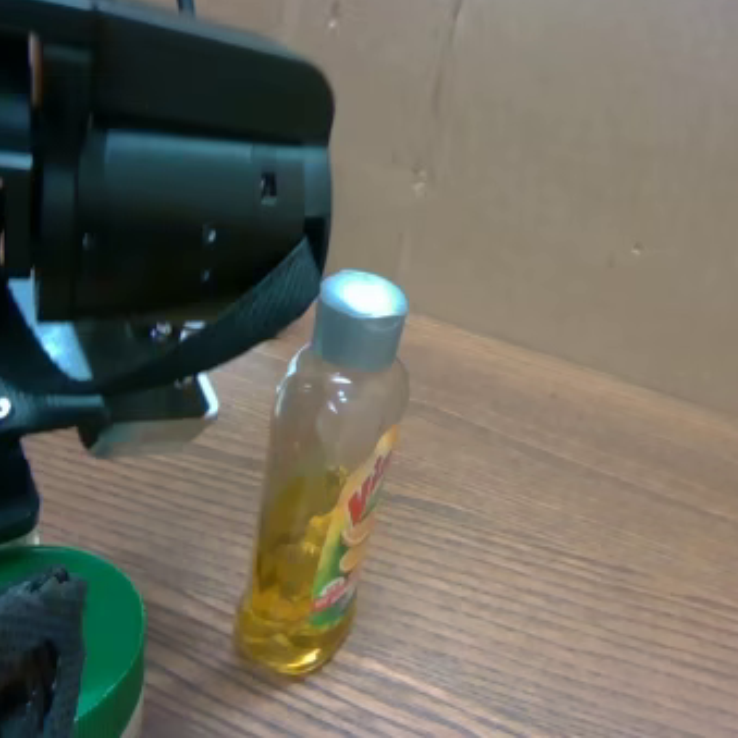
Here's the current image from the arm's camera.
how far sideways is the yellow bottle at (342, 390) from the tool tip
[cm] Just the number. Use signs: + is right.

-3.9

How far forward, along the gripper's axis, is the yellow bottle from the tips of the jaws in cm? Just the number.

14.0

